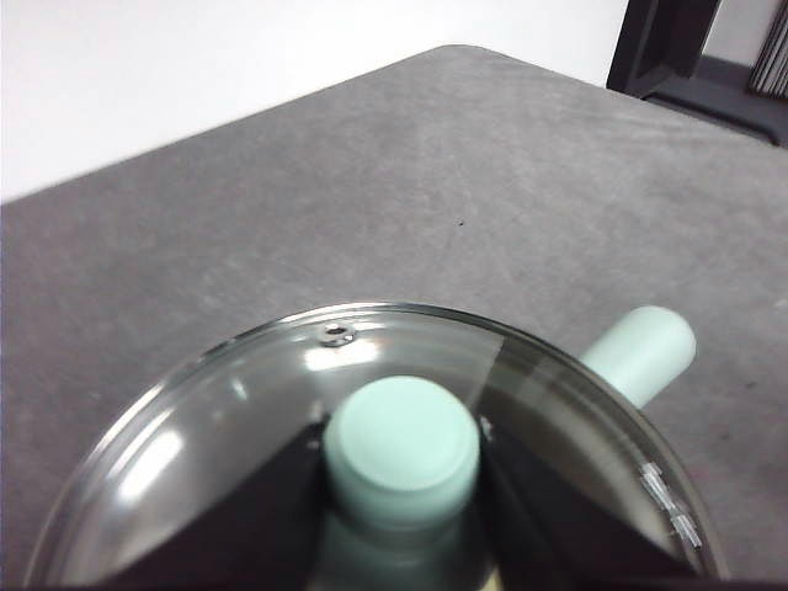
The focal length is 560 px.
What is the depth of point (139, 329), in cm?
37.1
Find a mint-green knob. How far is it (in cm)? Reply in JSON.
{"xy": [400, 437], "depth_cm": 10.3}
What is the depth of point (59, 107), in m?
0.464
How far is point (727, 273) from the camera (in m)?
0.456
